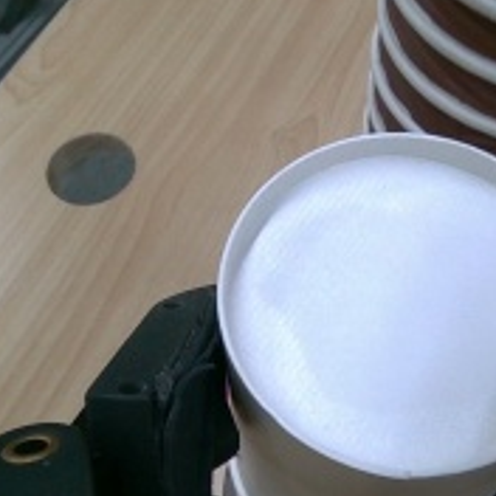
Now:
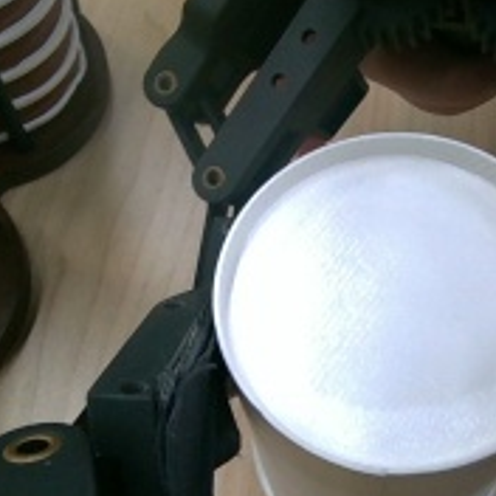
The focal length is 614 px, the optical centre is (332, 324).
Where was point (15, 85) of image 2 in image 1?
out of view
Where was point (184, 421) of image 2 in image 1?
on the gripper
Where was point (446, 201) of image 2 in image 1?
moved
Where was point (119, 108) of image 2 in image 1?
out of view
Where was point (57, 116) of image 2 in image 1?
out of view
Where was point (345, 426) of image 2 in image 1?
moved
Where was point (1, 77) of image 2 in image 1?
out of view
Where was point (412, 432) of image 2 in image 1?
moved
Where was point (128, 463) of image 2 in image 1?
on the gripper
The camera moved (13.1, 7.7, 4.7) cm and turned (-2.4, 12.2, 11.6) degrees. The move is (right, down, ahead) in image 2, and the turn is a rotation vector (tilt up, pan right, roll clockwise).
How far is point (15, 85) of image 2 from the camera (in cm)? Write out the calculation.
In image 1: out of view, so can't triangulate
Depth by eye ≈ 22.3 cm
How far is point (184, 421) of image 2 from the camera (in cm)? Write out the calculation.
In image 1: it moves with the camera, so can't triangulate
Depth by eye ≈ 7.9 cm
